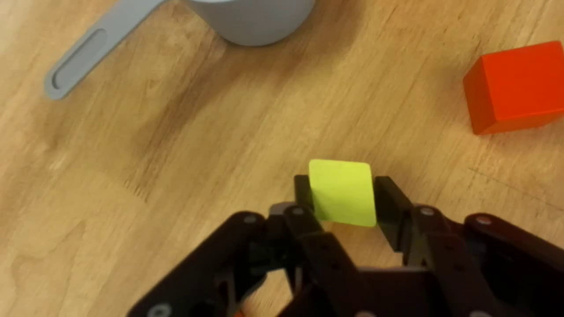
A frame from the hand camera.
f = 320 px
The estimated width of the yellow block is 3 cm.
